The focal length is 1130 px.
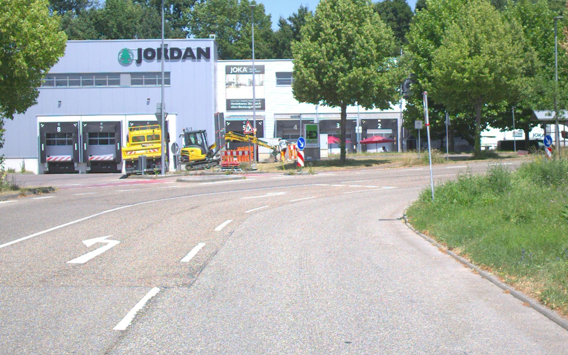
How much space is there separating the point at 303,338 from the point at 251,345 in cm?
57

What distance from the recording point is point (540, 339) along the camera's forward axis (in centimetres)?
928

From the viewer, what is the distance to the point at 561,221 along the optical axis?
1797 cm

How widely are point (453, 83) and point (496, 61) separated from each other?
3253 millimetres

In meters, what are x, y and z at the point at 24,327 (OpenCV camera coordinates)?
(-2.19, 1.26, 9.54)

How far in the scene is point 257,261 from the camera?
15.5 meters

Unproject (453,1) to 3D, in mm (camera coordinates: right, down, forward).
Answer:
(11375, -11712, 75439)

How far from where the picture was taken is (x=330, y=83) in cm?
6200

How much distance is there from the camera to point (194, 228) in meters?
21.7

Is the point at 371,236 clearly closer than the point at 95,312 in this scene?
No

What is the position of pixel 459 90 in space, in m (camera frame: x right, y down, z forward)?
(9.94, -4.91, 63.83)

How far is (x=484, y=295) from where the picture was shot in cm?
1202

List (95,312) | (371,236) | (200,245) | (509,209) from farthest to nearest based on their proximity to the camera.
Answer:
(509,209) → (371,236) → (200,245) → (95,312)

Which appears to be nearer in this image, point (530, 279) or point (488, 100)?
point (530, 279)

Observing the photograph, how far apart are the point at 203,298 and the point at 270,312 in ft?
3.52

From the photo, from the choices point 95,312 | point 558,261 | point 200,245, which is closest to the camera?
point 95,312

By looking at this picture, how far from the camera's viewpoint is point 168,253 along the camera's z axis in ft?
54.2

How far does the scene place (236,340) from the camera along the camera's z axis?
29.7 feet

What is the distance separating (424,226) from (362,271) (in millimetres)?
6624

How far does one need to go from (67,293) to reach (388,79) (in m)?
51.2

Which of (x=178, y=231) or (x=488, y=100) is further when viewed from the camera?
(x=488, y=100)

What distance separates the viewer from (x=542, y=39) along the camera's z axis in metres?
73.1

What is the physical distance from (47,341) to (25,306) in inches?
75.8
